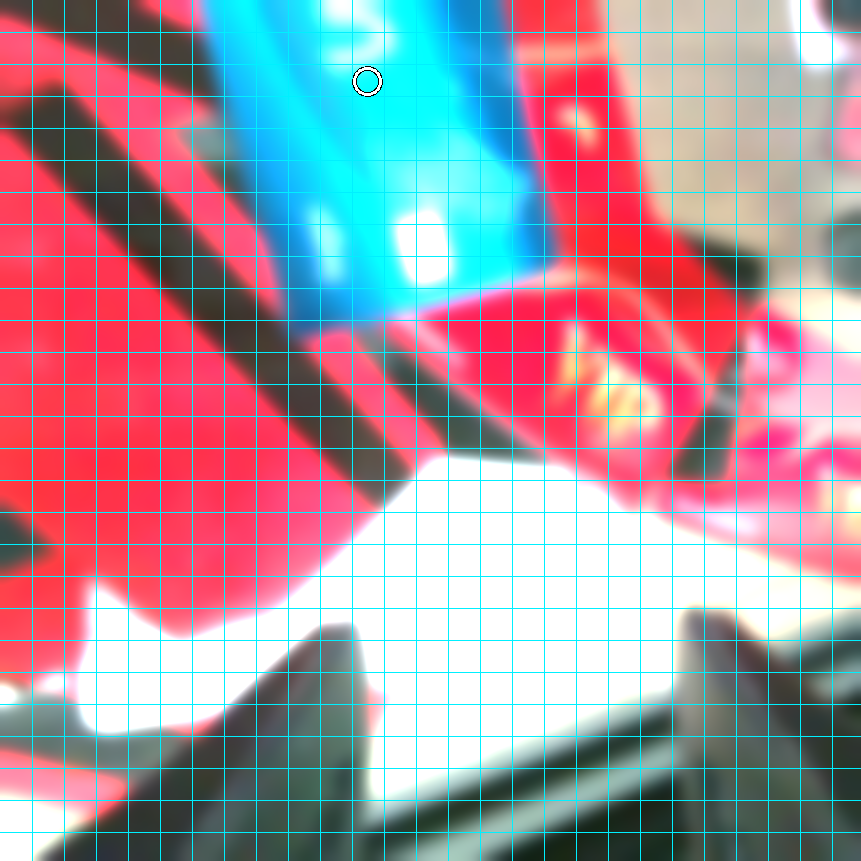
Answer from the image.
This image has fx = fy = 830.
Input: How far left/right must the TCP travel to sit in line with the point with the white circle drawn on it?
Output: Left 2.7 centimeters
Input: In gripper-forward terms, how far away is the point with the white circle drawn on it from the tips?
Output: Roughly 7.6 centimeters
